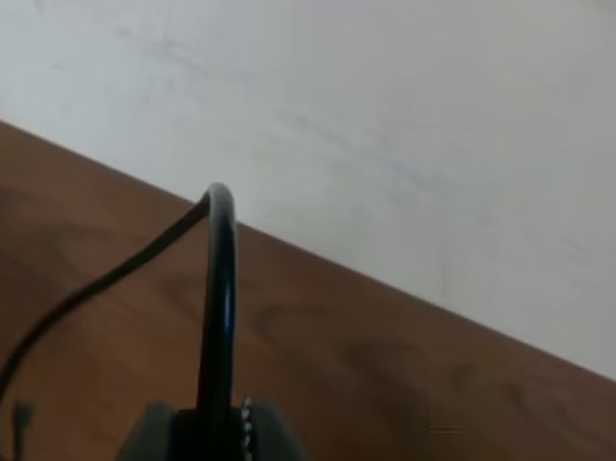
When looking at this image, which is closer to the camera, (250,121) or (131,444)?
(131,444)

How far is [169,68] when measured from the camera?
0.506 meters

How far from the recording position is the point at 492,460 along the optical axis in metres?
0.679

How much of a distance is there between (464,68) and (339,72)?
0.097 m

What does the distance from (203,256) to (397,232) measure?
20.1 cm

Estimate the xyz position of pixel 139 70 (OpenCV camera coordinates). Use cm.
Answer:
(-13.7, -13.0, 50.6)

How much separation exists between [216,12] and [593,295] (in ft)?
1.746

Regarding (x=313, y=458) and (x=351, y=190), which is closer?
(x=313, y=458)

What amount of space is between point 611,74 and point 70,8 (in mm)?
424

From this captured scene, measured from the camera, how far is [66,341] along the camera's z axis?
0.466 m

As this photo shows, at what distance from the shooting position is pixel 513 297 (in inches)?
30.03

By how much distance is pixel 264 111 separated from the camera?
1.787 feet

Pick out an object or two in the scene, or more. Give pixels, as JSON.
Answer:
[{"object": "cable", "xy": [218, 279]}]

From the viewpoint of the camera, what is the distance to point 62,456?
1.375 ft

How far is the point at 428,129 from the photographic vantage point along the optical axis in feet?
1.871

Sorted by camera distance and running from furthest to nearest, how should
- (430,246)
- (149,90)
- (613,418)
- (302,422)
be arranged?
(613,418) > (430,246) > (302,422) > (149,90)

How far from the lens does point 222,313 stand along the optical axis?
0.307ft

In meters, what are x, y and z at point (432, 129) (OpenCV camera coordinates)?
(0.104, -0.087, 0.571)
